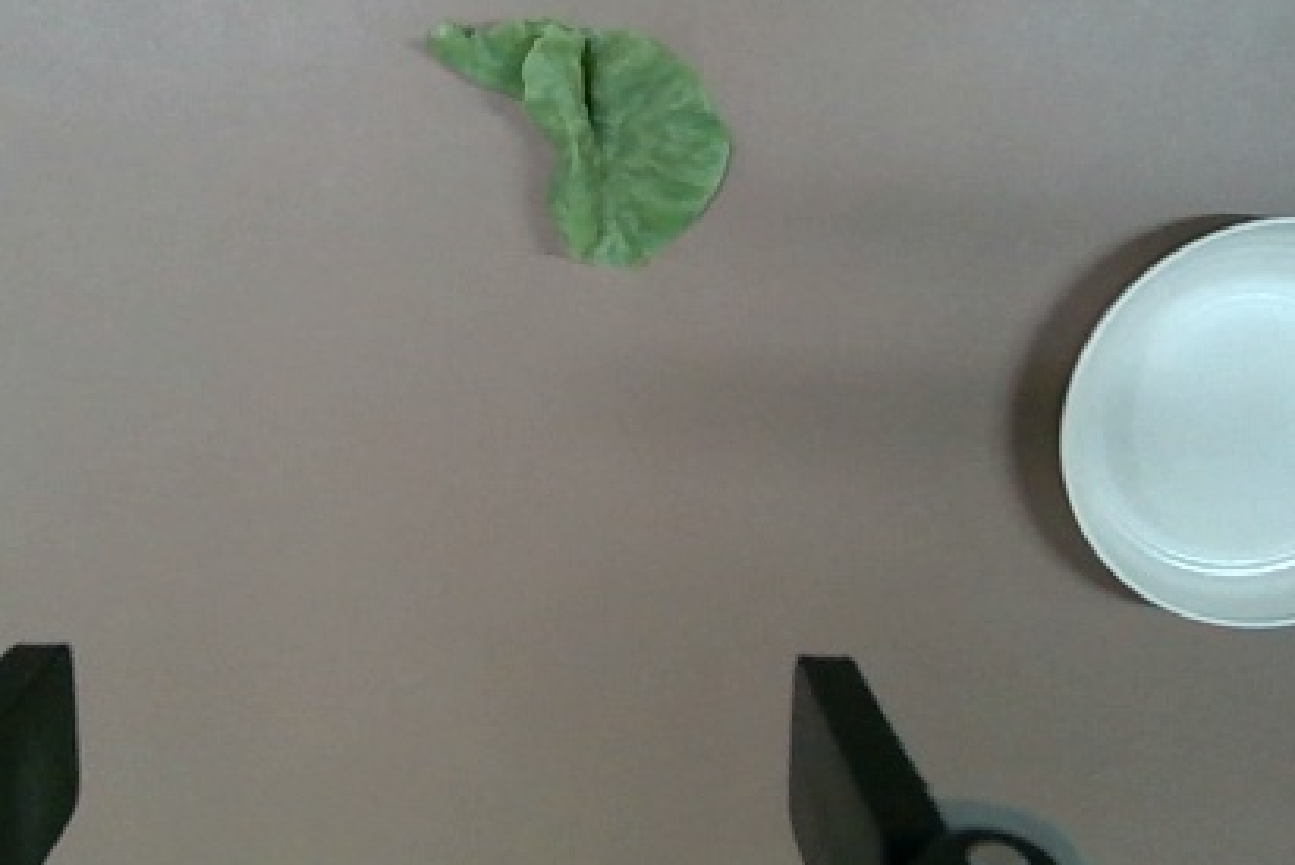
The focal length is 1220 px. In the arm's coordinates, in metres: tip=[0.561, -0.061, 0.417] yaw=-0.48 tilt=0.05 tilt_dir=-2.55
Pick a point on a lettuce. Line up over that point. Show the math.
Lettuce: at (605, 136)
Spot straight below the gripper: (513, 269)
Offset right in the image ≈ 0.044 m
Offset up in the image ≈ 0.063 m
Image right, in the arm's axes = (cos(yaw), sin(yaw)) = (cos(-0.48), sin(-0.48)) = (0.887, -0.462)
Image up, in the arm's axes = (-sin(yaw), cos(yaw)) = (0.462, 0.887)
Move = offset right × image right + offset up × image up = 0.044 × (0.887, -0.462) + 0.063 × (0.462, 0.887) = (0.068, 0.036) m
Goal = tip + move = (0.561, -0.061) + (0.068, 0.036) = (0.629, -0.025) m
Distance to move = √(0.068² + 0.036²) = 0.077 m
Lined up before the move (within 0.02 m)? 0.077 ≥ 0.02, so no
